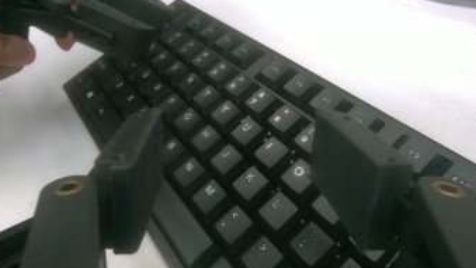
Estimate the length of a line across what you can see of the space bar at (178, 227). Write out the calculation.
Physical span ≈ 1.6 cm
Opposite edges: (166, 237), (193, 217)
Span in the image = √((193 - 166)² + (237 - 217)²) = 34 px
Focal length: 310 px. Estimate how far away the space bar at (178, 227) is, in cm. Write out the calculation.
Distance from the camera = focal length · physical span / span in the image = 310 · 1.6 / 34 = 14.6 cm
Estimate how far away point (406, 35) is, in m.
0.20
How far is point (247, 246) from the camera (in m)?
0.14
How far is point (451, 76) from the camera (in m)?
0.18
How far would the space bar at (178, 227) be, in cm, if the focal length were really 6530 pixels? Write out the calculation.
Distance from the camera = focal length · physical span / span in the image = 6530 · 1.6 / 34 = 307.3 cm
